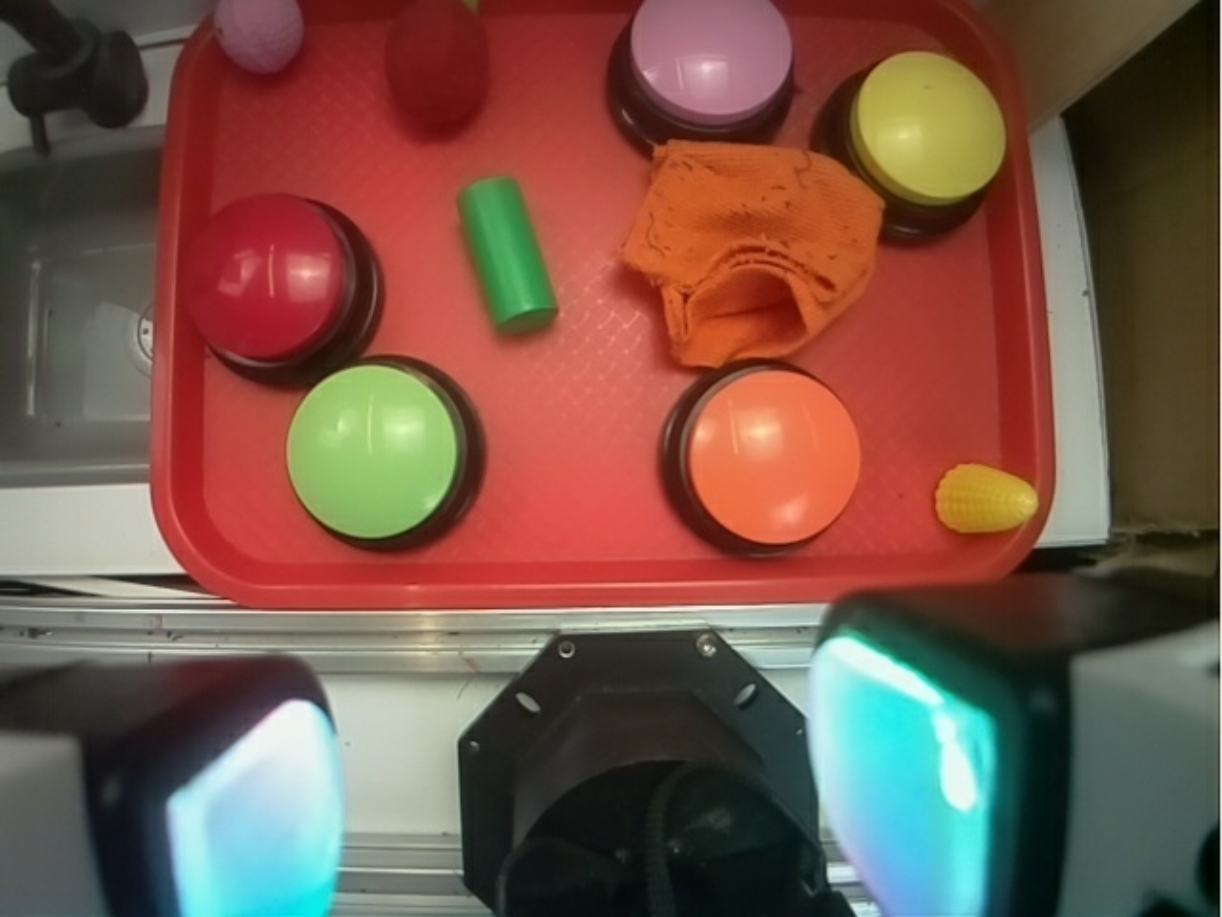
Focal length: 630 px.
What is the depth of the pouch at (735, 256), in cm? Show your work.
Physical size ≈ 10.9 cm
Endpoints: (623, 247), (872, 268)
Size in pixels = √((872 - 623)² + (268 - 247)²) = 250 px
Depth = focal length × physical size / size in pixels = 630 × 10.9 / 250 = 27.5 cm
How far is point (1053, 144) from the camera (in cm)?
30.3
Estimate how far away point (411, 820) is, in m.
0.281
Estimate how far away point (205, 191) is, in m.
0.287
